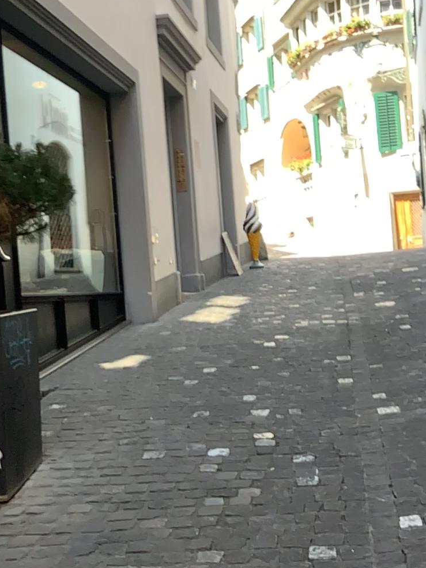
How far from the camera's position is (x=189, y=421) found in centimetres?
477

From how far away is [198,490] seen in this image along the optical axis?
3762 millimetres

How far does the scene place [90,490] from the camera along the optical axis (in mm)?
3868

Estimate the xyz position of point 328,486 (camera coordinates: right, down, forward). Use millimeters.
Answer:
(458, 803, 3685)

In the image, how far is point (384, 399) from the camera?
483cm

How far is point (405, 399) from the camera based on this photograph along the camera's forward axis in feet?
15.7

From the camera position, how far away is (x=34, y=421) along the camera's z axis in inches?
164

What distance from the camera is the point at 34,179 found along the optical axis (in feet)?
13.1

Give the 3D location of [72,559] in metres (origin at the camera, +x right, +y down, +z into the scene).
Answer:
(-0.47, 0.93, 3.18)

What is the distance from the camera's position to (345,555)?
119 inches

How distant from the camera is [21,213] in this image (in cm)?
401
